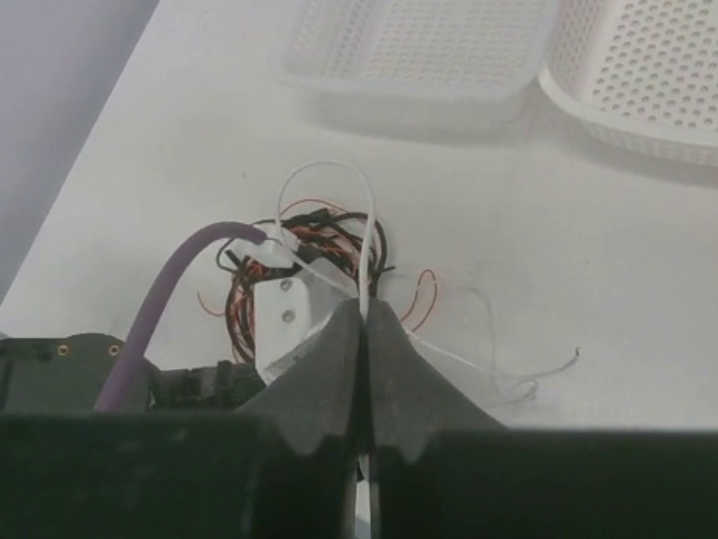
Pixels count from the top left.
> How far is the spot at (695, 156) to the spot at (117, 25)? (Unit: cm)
Just about 80.9 centimeters.
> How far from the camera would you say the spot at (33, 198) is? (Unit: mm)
Somewhere near 853 millimeters.
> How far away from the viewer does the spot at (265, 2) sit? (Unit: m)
0.779 meters.
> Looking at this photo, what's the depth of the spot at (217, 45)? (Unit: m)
Close to 0.788 meters.
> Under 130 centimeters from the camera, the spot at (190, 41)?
Yes.
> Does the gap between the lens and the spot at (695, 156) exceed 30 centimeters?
Yes.
